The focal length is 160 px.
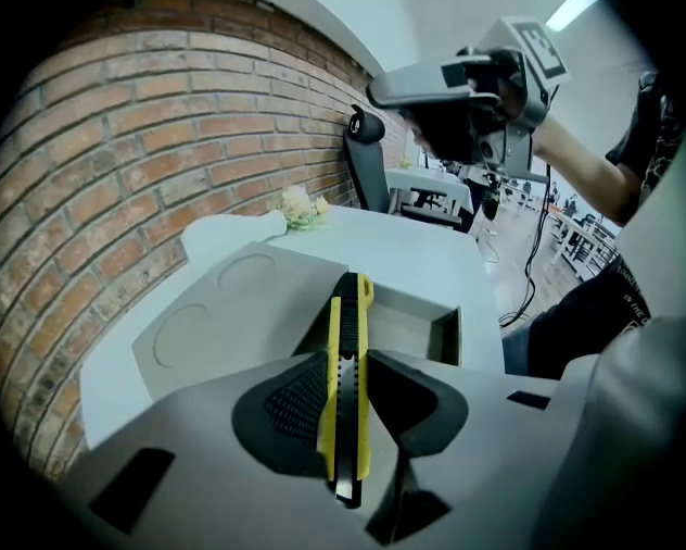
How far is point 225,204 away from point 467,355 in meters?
0.549

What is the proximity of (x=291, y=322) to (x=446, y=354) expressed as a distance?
6.45 inches

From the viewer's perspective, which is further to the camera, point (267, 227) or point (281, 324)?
point (267, 227)

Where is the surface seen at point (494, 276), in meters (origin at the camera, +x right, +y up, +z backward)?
(1.700, -0.022, -1.450)

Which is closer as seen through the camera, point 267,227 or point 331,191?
point 267,227

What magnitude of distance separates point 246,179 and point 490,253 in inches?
105.76

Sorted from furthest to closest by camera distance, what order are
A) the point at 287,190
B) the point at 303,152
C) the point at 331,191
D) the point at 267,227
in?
the point at 331,191 → the point at 303,152 → the point at 287,190 → the point at 267,227

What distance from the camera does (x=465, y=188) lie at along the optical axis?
1.084m

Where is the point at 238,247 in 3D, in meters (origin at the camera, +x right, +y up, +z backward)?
(-0.189, 0.050, -0.265)

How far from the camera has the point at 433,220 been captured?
0.533m

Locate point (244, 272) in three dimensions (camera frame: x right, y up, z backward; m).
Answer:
(-0.128, 0.003, -0.195)

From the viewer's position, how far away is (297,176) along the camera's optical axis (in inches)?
20.85

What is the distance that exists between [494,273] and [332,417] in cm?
225.3

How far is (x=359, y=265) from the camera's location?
0.919 feet

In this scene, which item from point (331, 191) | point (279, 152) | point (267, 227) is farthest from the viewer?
point (331, 191)

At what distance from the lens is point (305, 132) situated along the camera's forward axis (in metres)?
0.472

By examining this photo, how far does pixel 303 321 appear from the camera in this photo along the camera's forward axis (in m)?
0.144

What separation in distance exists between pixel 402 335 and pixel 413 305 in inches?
1.50

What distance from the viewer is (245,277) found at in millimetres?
188

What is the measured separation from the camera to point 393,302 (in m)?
0.201

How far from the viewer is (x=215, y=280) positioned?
0.182 meters

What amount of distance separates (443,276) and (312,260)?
21.9 cm

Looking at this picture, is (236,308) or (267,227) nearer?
(236,308)
